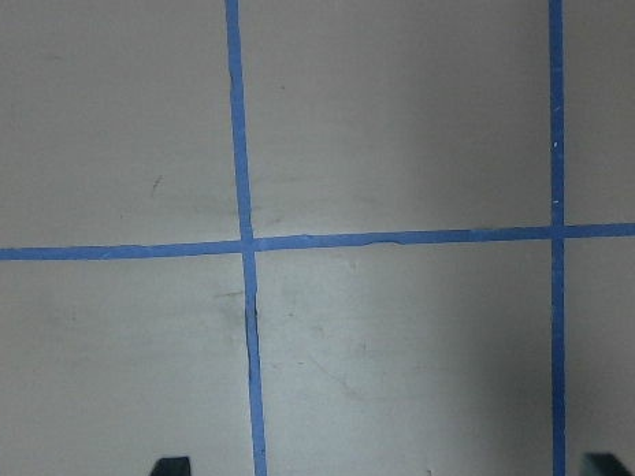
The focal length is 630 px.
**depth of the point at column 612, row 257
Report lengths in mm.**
Around 479 mm.

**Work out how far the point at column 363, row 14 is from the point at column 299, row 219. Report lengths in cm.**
Approximately 16.3 cm.

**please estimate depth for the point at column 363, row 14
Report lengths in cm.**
Close to 47.5 cm.

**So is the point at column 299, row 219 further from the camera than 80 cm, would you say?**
No

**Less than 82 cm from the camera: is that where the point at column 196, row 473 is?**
Yes

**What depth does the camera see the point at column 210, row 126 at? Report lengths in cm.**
About 49.5 cm.

